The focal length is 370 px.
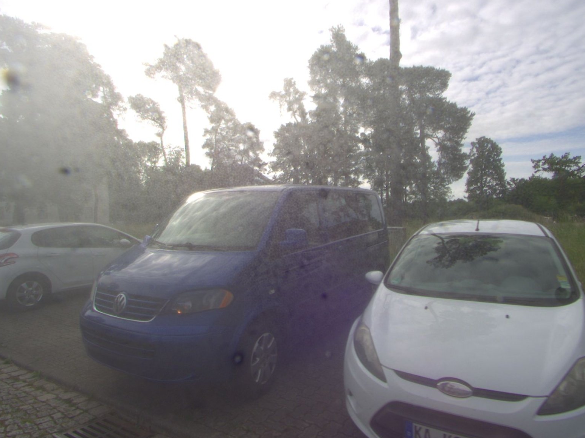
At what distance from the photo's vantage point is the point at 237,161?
63.3m

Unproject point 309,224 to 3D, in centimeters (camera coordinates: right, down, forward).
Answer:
(20, 7, 434)

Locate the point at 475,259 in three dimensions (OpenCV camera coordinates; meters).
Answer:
(2.32, 0.49, 4.70)

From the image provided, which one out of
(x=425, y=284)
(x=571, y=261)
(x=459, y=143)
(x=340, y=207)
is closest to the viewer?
(x=571, y=261)

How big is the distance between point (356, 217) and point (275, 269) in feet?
7.31

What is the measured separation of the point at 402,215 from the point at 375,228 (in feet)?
33.5

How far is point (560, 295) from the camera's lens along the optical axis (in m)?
3.47

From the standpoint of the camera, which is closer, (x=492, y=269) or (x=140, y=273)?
(x=140, y=273)

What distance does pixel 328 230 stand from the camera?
176 inches

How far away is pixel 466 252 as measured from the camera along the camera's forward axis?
470 centimetres

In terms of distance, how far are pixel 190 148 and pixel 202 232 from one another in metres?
32.3

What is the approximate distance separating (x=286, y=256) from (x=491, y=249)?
1.85 meters

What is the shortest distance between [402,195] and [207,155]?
5718 cm

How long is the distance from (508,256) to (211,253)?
3.56m

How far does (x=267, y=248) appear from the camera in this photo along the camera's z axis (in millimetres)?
3345

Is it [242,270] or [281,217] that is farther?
[281,217]

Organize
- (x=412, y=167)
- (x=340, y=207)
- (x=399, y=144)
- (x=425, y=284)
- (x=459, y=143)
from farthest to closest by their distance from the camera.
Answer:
1. (x=412, y=167)
2. (x=459, y=143)
3. (x=399, y=144)
4. (x=340, y=207)
5. (x=425, y=284)

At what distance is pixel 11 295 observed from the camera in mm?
6312

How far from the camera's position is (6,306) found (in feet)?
22.5

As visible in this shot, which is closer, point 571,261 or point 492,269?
point 571,261

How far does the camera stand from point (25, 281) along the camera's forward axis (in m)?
6.46

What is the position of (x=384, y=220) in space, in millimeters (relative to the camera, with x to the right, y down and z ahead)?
(1553, 21, 6280)

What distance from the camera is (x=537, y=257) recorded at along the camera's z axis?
430 cm
